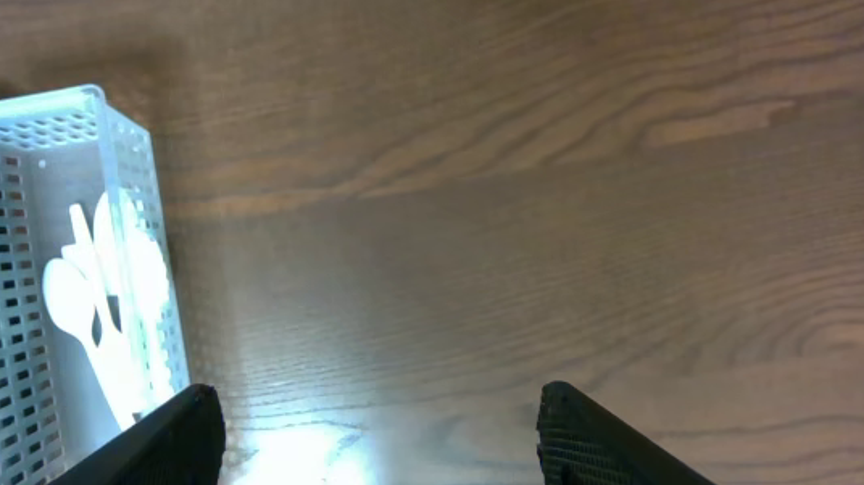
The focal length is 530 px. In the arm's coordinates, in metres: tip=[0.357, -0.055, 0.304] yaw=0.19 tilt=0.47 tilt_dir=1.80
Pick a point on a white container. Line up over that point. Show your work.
White container: at (26, 155)
Spot straight below the gripper: (380, 292)
Gap right in the image ≈ -0.279 m
Gap up in the image ≈ 0.106 m
Image right, in the arm's axes = (cos(yaw), sin(yaw)) = (cos(0.19), sin(0.19)) = (0.982, 0.189)
Image up, in the arm's axes = (-sin(yaw), cos(yaw)) = (-0.189, 0.982)
Move = gap right · image right + gap up · image up = -0.279 · (0.982, 0.189) + 0.106 · (-0.189, 0.982) = (-0.294, 0.051) m
Target = tip + move = (0.357, -0.055) + (-0.294, 0.051) = (0.063, -0.004) m
Distance to move = √((-0.294)² + 0.051²) = 0.298 m
Lined up already (within 0.02 m)? 0.298 ≥ 0.02, so no
